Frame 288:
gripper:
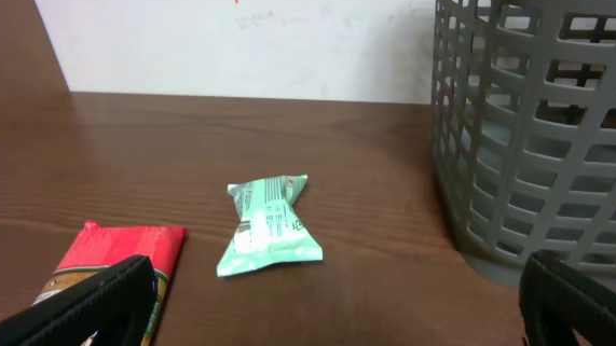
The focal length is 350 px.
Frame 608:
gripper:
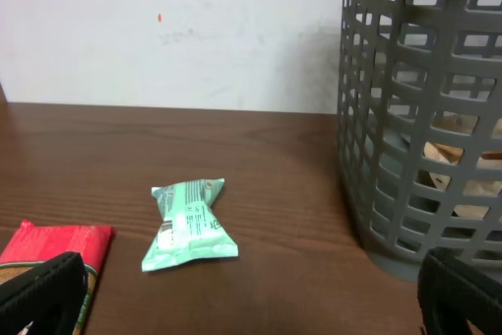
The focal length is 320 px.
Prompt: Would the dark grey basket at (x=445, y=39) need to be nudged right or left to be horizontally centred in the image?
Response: Left.

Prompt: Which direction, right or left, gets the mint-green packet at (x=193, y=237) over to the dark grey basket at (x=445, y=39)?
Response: Right.

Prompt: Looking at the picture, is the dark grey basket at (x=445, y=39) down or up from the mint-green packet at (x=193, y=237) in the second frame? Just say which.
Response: Up.

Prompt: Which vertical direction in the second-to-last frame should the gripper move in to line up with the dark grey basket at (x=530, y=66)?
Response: Up.

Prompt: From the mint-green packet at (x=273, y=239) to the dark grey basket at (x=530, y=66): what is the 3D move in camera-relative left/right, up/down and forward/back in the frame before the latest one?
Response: 0.153 m right, then 0.121 m up, then 0.109 m back.

